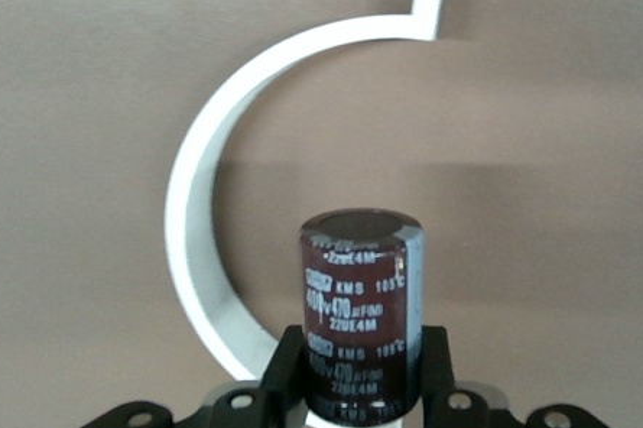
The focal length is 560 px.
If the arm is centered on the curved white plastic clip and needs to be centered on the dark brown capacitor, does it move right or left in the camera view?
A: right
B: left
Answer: A
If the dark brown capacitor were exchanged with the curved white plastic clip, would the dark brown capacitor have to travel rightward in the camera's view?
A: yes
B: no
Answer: B
